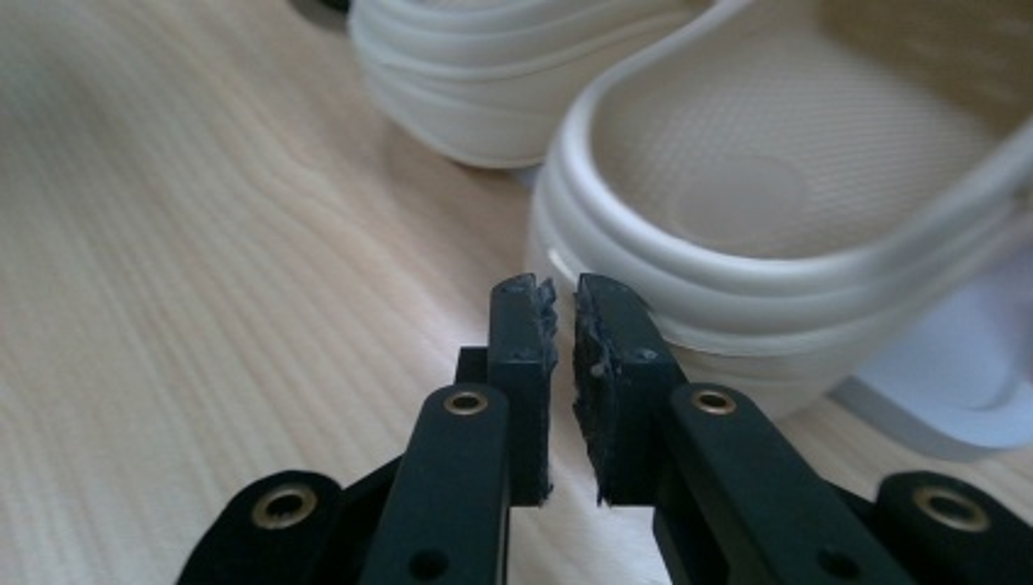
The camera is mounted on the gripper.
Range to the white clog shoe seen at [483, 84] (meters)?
0.147
